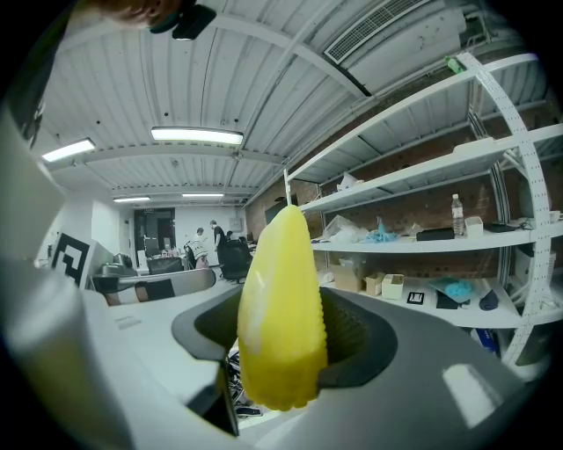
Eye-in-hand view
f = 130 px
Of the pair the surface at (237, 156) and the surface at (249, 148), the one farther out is the surface at (249, 148).
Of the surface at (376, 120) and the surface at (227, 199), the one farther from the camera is the surface at (227, 199).
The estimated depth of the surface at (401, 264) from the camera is 1.0m.
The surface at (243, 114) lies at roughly 1.5m from the camera.
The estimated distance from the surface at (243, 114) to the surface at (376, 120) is 1.7m.
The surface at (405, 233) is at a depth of 0.8m.
